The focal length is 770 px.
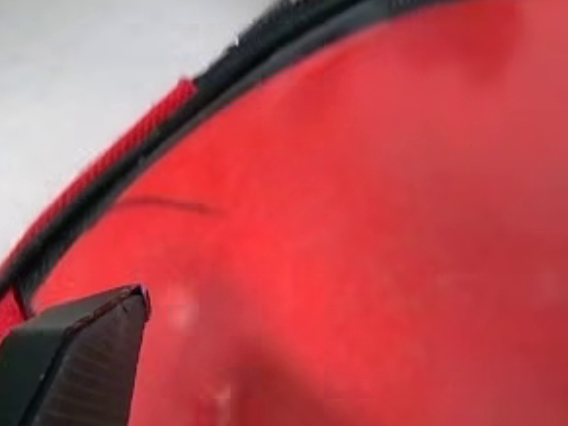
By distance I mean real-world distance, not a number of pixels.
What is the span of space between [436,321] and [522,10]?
6.3 cm

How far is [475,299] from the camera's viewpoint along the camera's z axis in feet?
0.37

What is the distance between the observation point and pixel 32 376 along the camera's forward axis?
0.238 feet

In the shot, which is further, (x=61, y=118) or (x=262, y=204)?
(x=61, y=118)

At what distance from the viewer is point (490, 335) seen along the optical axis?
109 millimetres

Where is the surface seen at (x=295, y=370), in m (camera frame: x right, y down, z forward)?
(0.002, 0.024, 0.115)

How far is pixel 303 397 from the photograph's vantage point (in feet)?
0.37

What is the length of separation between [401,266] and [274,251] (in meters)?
0.02

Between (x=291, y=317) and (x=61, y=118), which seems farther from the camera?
(x=61, y=118)

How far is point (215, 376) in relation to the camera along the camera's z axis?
11.8 cm

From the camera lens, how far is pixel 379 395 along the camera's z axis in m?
0.11

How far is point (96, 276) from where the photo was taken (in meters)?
0.13

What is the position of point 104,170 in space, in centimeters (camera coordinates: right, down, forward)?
(-3.6, -0.8, 15.5)

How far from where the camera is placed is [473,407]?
0.10 metres

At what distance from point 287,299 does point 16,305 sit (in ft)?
0.18

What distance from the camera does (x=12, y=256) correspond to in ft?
0.49

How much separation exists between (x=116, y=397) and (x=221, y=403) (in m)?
0.03

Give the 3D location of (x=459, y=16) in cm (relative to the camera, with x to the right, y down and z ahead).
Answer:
(3.3, -3.6, 14.2)

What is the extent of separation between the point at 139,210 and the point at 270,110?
1.16 inches
